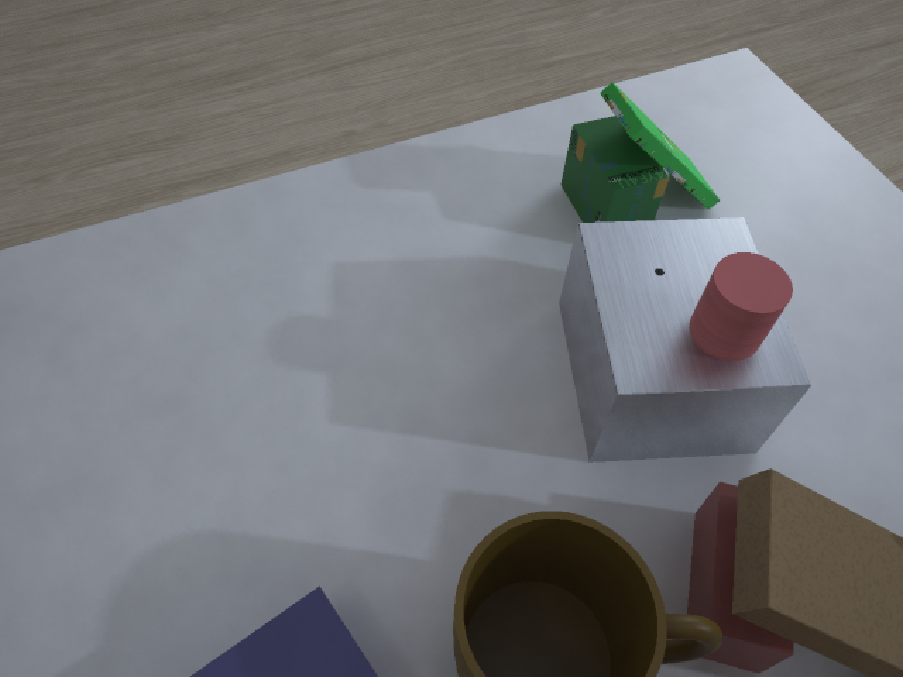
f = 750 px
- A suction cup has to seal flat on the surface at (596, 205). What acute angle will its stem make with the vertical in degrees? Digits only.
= 90
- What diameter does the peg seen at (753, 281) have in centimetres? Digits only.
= 4
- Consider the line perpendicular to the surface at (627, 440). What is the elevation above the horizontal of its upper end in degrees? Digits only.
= 0
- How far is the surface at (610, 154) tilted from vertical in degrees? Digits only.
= 90
